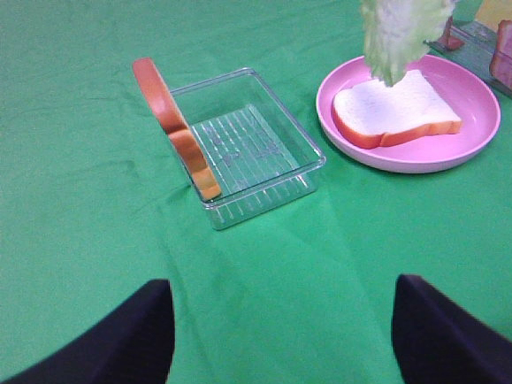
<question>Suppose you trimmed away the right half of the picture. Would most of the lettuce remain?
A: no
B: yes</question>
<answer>A</answer>
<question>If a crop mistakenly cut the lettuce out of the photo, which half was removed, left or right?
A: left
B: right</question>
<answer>B</answer>
